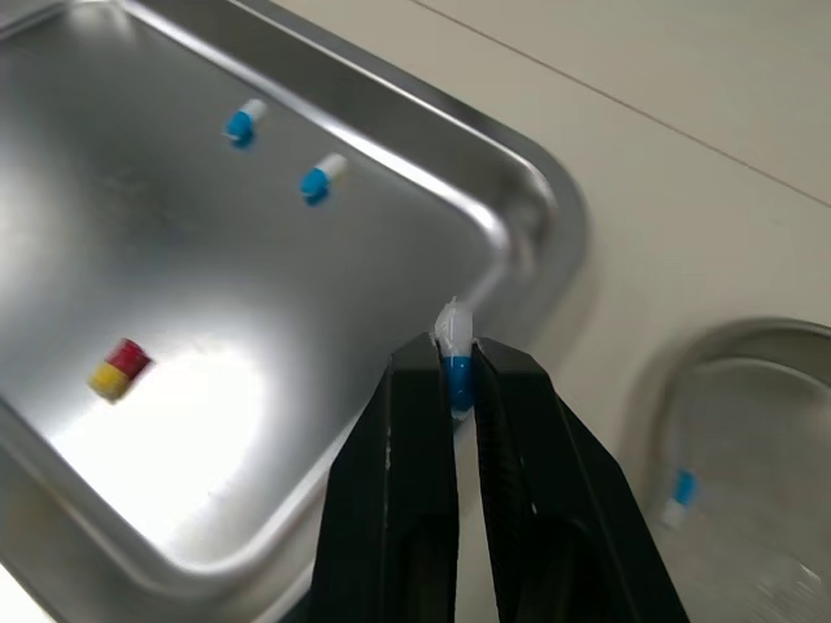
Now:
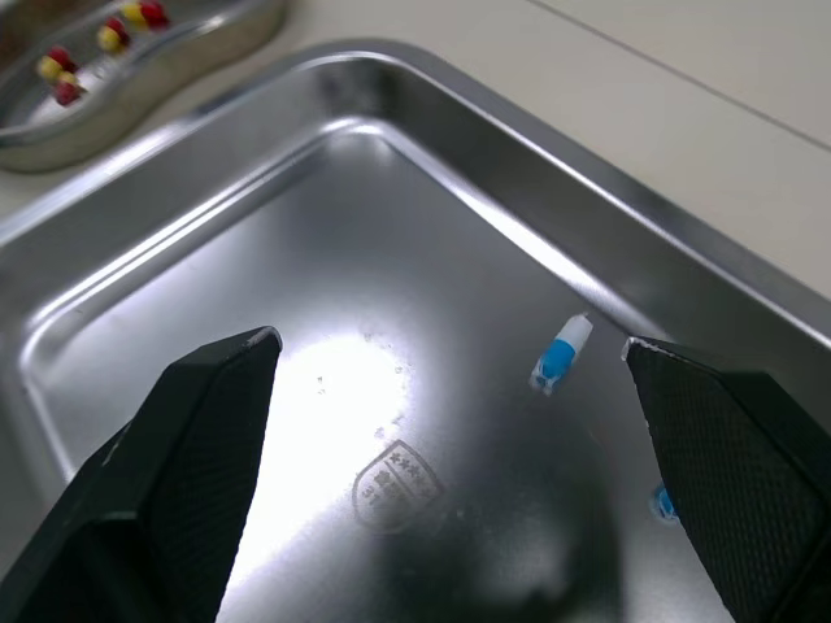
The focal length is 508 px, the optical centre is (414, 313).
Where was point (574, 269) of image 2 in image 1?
[288, 90]
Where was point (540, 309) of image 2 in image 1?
[263, 114]
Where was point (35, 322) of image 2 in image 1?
out of view
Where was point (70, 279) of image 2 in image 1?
out of view
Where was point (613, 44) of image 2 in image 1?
out of view
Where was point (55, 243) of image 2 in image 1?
out of view
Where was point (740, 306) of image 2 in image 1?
[375, 87]
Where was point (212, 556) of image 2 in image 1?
on the gripper
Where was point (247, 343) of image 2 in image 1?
on the gripper
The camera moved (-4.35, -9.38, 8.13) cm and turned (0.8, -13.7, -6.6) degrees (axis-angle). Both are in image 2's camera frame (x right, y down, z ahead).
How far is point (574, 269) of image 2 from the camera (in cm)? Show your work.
Match in image 1: (288, 90)
Lens distortion: small
With the camera's turn undone = (288, 90) rotated by (-0.8, 13.7, 6.6) degrees = (437, 98)
Shift in y = 98 - 269 = -171 px
Pixels from centre = 98 - 313 = -215 px
Depth = (focal length * move down - pixels from centre * move ahead) / shift = (508 * (-9.38) - (-215) * 8.13) / (-171) = (-4765.04 - (-1747.95)) / (-171) = -3017.09 / (-171) = 17.6 cm
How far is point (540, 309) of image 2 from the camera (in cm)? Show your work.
Match in image 1: (263, 114)
Lens distortion: small
With the camera's turn undone = (263, 114) rotated by (-0.8, 13.7, 6.6) degrees = (411, 120)
Shift in y = 120 - 309 = -189 px
Pixels from centre = 120 - 313 = -193 px
Depth = (focal length * move down - pixels from centre * move ahead) / shift = (508 * (-9.38) - (-193) * 8.13) / (-189) = (-4765.04 - (-1569.09)) / (-189) = -3195.95 / (-189) = 16.9 cm
